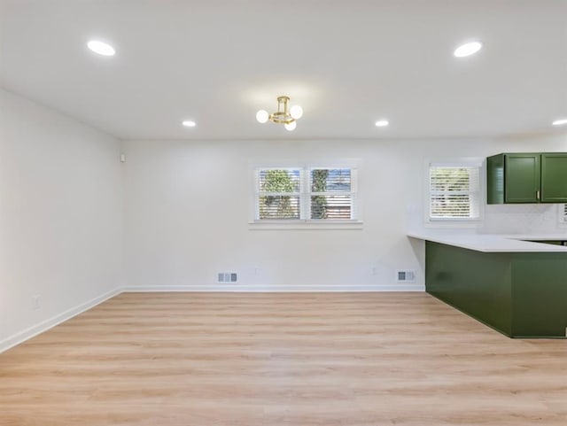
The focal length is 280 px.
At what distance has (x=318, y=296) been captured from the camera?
442cm

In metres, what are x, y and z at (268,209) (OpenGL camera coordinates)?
(-0.25, 0.06, -4.74)

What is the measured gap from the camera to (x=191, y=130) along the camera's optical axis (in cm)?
415

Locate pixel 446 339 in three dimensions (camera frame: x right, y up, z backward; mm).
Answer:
(1660, -1286, -2861)

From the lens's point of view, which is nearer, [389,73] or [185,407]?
[185,407]

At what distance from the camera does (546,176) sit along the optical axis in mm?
4199

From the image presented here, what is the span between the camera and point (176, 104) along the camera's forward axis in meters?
3.11

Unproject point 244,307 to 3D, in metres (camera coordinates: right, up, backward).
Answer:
(-0.54, -1.31, -3.88)

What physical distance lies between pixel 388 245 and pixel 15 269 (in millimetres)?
4744

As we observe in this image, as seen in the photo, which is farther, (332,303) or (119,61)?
(332,303)

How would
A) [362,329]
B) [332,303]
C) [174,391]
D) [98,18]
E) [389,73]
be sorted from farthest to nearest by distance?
1. [332,303]
2. [362,329]
3. [389,73]
4. [174,391]
5. [98,18]

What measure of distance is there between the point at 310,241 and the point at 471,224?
8.67 feet

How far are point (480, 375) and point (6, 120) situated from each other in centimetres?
476

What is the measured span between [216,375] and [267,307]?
1.67m

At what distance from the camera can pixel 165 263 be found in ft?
15.3

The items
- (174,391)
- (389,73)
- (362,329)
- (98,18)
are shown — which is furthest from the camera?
(362,329)

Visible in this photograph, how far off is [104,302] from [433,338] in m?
4.32

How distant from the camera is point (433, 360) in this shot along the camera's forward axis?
8.02ft

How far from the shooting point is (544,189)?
4195mm

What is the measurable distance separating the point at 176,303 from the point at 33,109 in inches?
113

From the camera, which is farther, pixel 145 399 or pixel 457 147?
pixel 457 147

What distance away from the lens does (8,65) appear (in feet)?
7.41

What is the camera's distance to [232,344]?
277 centimetres
